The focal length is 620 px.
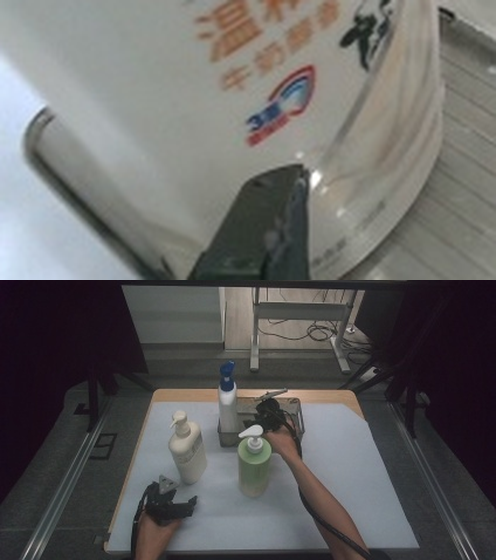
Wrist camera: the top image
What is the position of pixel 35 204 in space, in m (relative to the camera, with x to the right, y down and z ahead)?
(-0.076, 0.025, 0.246)

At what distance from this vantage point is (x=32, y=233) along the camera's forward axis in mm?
239

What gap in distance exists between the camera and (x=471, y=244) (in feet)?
0.62

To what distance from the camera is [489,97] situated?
8.56 inches

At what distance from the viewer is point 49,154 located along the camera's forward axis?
15.6 centimetres

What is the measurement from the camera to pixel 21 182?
10.01 inches

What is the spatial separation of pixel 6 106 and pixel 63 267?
8.6cm

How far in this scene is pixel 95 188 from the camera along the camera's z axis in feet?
0.48

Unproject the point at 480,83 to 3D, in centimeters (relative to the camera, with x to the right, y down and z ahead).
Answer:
(8.7, -2.2, 22.2)

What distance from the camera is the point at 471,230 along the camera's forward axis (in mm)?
191

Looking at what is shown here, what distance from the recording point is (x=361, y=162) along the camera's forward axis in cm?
15.4

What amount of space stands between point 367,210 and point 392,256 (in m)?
0.03

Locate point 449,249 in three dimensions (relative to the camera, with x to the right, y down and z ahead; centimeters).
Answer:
(6.5, 3.6, 19.0)

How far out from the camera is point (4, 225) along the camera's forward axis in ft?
0.80
